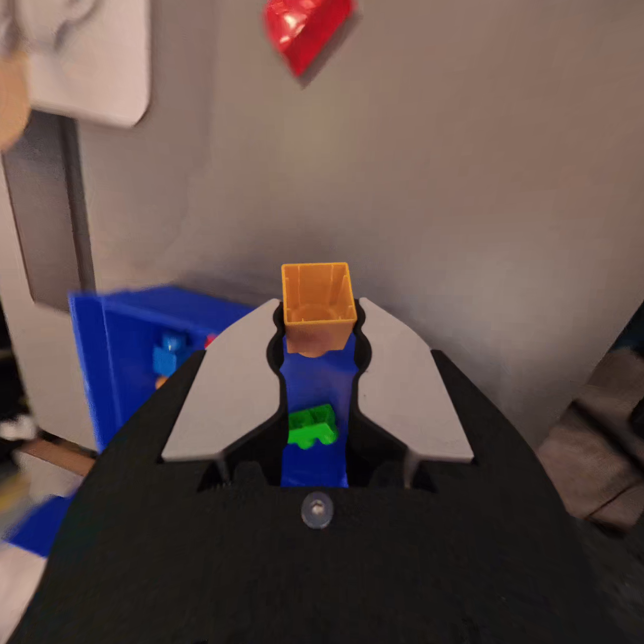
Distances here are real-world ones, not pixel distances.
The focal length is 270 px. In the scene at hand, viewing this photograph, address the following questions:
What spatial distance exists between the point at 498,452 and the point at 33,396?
70.6 cm

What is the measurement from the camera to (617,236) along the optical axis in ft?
0.723

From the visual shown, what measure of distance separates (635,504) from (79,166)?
1.908 metres

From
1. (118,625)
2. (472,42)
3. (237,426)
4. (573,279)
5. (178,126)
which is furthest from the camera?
(178,126)

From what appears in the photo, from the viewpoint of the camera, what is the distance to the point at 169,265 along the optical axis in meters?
0.326

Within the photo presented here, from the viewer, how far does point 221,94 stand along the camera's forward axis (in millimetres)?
252

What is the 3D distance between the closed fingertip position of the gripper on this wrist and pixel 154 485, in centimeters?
10.3

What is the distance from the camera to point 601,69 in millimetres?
192

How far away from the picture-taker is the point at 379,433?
0.066 m

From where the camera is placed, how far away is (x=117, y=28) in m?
0.250

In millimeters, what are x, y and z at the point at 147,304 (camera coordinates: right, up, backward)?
(-161, 16, -249)

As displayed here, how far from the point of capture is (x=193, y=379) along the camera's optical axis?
8.1 cm

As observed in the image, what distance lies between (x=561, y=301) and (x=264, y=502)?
0.304 metres

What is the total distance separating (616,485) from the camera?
1048mm

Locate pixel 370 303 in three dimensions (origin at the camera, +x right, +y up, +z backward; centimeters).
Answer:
(2.1, 0.8, -12.0)

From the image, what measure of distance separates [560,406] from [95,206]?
0.563m

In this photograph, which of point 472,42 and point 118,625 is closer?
point 118,625

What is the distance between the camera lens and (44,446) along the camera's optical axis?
1.697 feet

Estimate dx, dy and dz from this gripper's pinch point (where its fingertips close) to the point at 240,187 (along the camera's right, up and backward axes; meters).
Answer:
(-0.082, 0.128, -0.133)

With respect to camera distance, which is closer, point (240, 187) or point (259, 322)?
point (259, 322)

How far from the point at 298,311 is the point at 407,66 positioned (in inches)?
8.80

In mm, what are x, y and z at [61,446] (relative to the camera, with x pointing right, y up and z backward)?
(-535, -256, -555)

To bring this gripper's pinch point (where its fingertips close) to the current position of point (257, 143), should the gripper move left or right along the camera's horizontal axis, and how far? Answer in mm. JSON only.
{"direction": "left", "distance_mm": 61}

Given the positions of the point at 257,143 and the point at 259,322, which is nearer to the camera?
the point at 259,322

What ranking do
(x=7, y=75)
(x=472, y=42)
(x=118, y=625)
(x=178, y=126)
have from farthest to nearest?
(x=178, y=126), (x=472, y=42), (x=7, y=75), (x=118, y=625)

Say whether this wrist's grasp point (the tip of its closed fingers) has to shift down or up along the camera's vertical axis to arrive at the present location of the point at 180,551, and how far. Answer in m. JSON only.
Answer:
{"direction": "down", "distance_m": 0.047}

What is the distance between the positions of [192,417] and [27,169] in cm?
46.0
